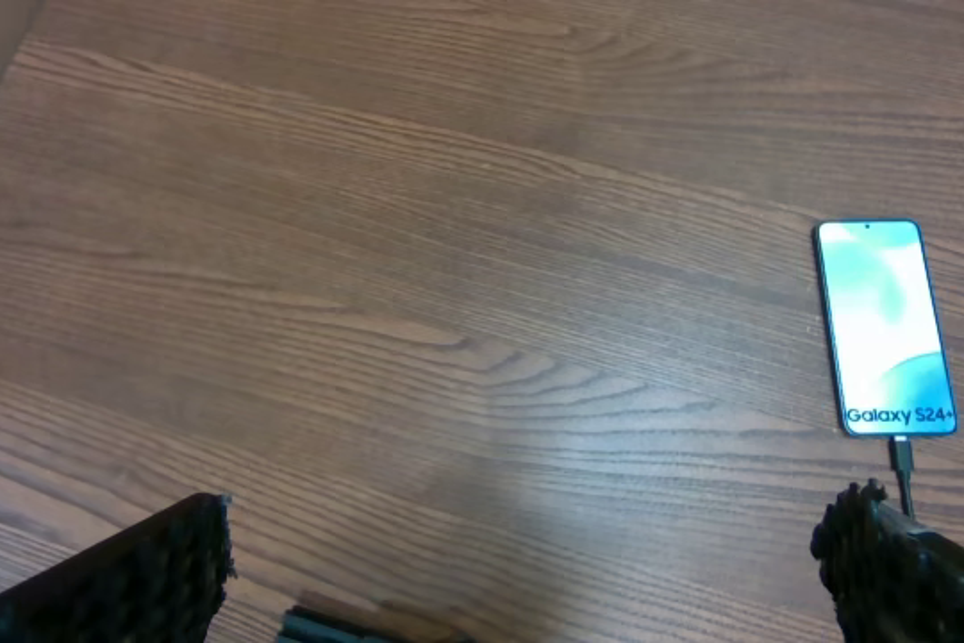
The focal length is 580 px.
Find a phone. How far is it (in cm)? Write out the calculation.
Location: (889, 363)
Edge pixels: (868, 220), (901, 434)
Span in pixels = √((901 − 868)² + (434 − 220)²) = 217 px
Real span ≈ 15.6 cm
Distance = focal length × real span ÷ span in pixels = 580 × 15.6 ÷ 217 = 41.7 cm
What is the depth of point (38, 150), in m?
0.48
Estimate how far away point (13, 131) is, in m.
0.49
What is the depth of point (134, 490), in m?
0.41
